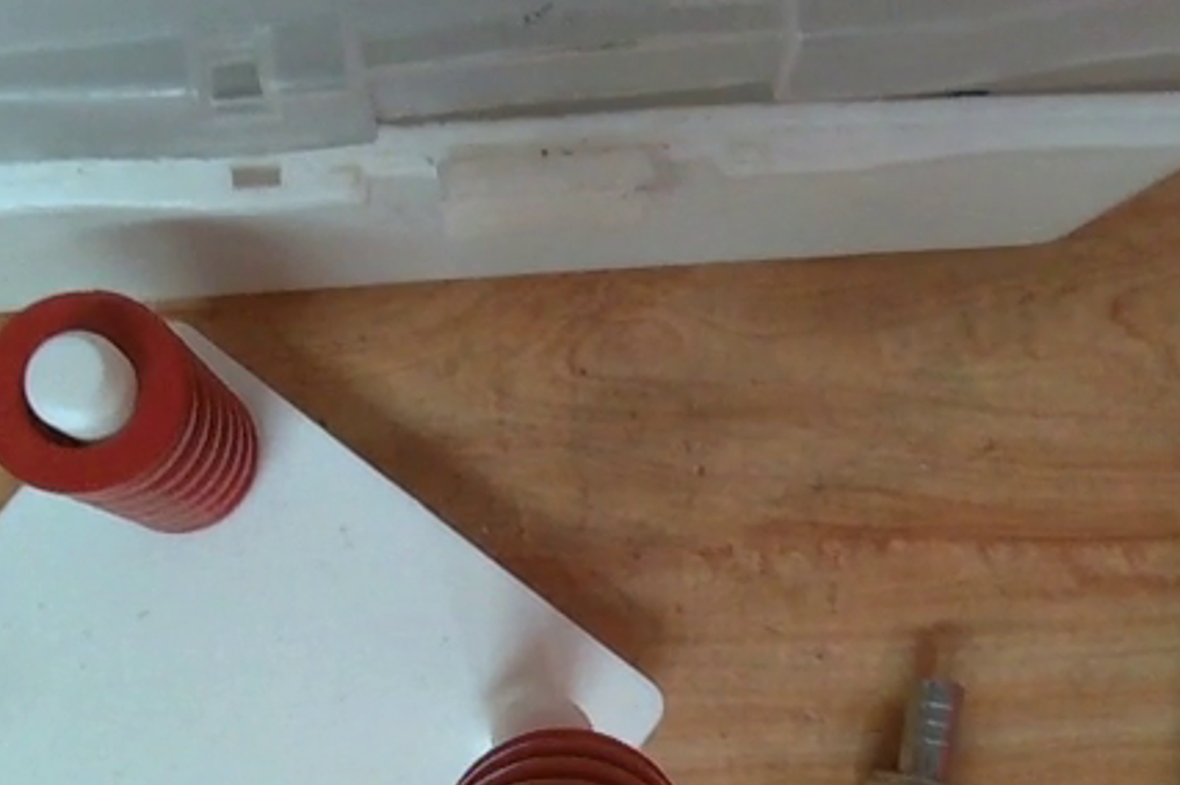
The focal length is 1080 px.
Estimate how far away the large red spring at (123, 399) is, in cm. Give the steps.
Physical span ~ 2.8 cm
Endpoints: (87, 502), (154, 314)
Apparent span = sqrt((154 - 87)**2 + (502 - 314)**2) = 200 px
Depth = focal length * physical span / apparent span = 1080 * 2.8 / 200 = 15.1 cm
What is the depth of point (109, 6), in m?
0.122
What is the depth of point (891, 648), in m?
0.218
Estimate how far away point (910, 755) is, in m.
0.204
